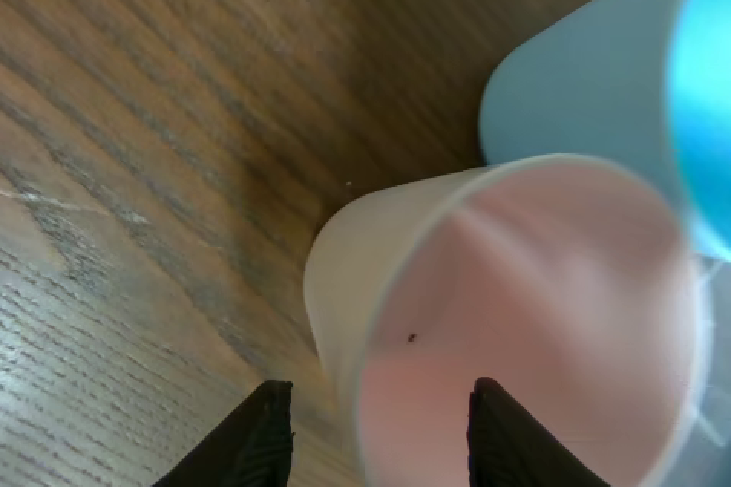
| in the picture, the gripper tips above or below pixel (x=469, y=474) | above |
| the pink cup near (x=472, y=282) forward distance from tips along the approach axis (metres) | 0.06 |
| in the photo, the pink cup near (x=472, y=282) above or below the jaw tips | above |
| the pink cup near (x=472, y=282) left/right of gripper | right |
